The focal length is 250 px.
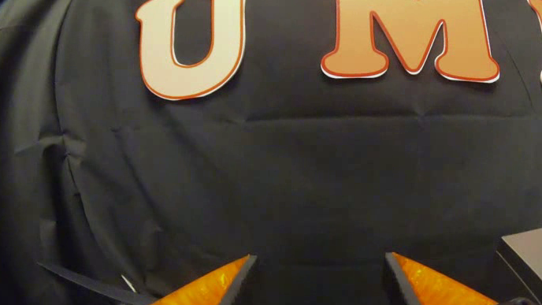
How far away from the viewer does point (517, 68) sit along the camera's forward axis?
0.32 meters

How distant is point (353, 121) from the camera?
0.44 m

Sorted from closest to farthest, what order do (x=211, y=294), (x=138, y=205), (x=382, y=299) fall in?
(x=211, y=294), (x=382, y=299), (x=138, y=205)

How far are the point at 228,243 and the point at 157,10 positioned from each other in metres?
0.68

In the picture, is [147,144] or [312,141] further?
[147,144]

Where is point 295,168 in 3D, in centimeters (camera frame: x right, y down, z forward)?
(4.6, 3.5, 49.3)

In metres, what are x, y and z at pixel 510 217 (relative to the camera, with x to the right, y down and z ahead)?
(0.580, 0.190, 0.393)

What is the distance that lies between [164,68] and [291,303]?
770 millimetres

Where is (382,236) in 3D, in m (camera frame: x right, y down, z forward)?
(0.235, 0.213, 0.485)

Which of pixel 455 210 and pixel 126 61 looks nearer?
pixel 455 210

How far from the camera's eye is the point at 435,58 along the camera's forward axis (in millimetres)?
367

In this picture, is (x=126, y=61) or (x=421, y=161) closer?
(x=421, y=161)

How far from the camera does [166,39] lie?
494 mm

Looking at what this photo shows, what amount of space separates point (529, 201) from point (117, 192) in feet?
3.65

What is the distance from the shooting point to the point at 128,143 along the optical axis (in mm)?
595

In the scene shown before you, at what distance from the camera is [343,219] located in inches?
19.53

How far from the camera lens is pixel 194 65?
0.49 metres

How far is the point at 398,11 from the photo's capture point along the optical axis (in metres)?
0.36

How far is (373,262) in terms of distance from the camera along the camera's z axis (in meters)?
0.51

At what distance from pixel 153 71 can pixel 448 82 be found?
2.074 ft

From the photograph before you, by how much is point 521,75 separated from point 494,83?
99mm

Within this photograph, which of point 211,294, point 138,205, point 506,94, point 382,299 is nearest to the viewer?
point 211,294

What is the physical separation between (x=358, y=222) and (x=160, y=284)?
2.259ft
